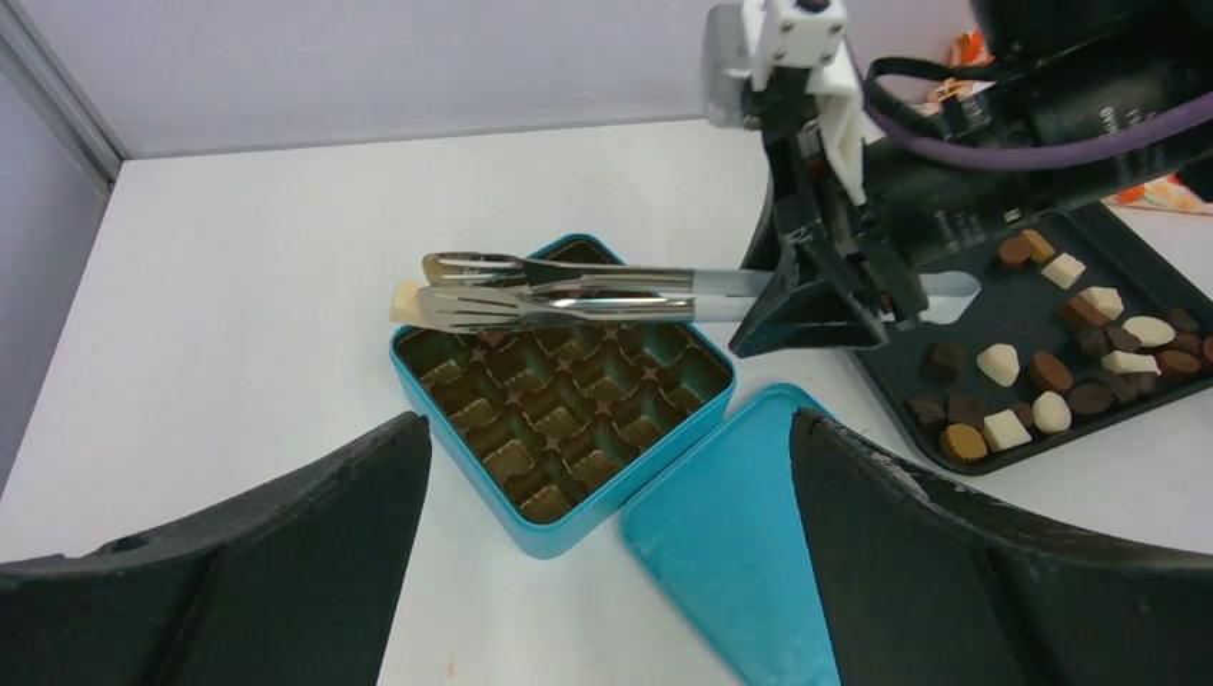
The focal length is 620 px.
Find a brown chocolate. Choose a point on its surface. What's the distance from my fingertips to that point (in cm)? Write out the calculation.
Where the fingertips would meet: at (608, 423), depth ≈ 14.9 cm
Brown chocolate: at (1089, 399), depth ≈ 48.2 cm
Ahead = object depth - fingertip depth = 48.2 - 14.9 = 33.3 cm
Right of the fingertips ≈ 37.5 cm
Down from the fingertips ≈ 2.4 cm
Distance = sqrt(ahead^2 + right^2 + down^2) = sqrt(33.3^2 + 37.5^2 + 2.4^2) = 50.2 cm
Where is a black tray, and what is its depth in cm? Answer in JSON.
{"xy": [1009, 317], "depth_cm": 54.5}
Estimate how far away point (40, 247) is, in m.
0.520
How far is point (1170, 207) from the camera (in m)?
0.637
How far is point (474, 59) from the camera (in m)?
0.607
